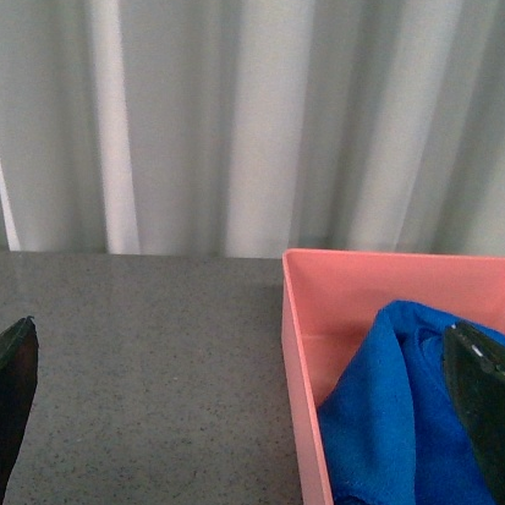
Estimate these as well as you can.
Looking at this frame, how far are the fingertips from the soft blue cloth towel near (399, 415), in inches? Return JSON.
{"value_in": 11.2}
